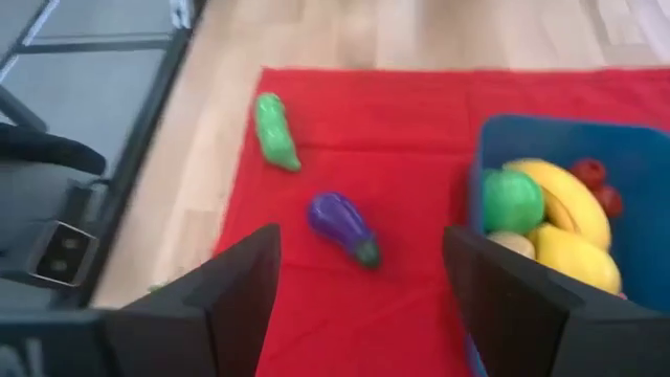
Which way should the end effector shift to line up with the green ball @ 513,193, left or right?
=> right
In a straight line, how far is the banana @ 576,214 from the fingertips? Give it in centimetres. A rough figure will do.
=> ~21 centimetres
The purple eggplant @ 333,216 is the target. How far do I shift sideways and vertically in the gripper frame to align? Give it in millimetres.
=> 11 millimetres left; 61 millimetres down
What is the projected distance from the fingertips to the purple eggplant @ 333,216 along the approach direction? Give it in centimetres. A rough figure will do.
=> ~15 centimetres
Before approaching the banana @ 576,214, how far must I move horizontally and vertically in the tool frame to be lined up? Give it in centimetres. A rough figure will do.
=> 17 centimetres right; 5 centimetres down
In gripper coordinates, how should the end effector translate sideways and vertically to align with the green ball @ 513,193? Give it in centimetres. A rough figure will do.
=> 12 centimetres right; 3 centimetres down
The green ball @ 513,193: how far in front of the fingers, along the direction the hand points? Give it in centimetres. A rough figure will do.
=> ~13 centimetres
